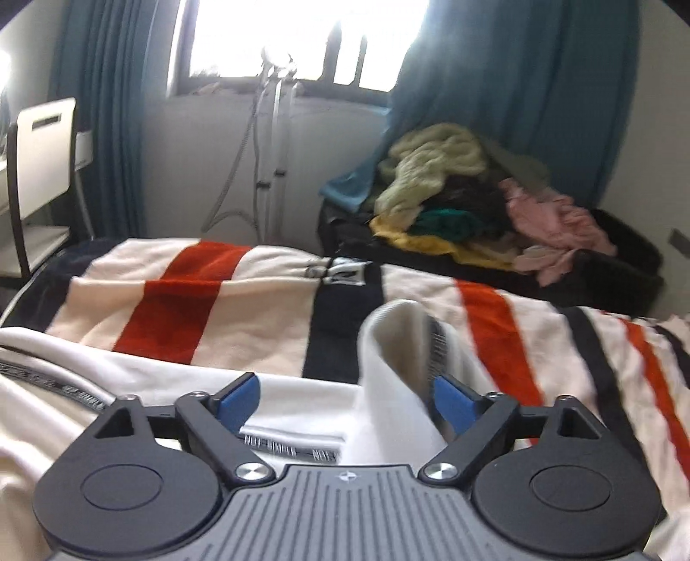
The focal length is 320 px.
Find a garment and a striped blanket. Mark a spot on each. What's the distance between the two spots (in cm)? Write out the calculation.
Garment: at (422, 244), depth ≈ 98.5 cm
Striped blanket: at (279, 310), depth ≈ 36.7 cm
Gap in the image plane ≈ 37.2 cm
Depth gap = 98.5 - 36.7 = 61.8 cm
Distance = √(gap in the image plane² + depth gap²) = √(37.2² + 61.8²) = 72.1 cm
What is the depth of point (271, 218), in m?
1.30
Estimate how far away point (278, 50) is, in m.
1.11
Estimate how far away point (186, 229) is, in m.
1.37
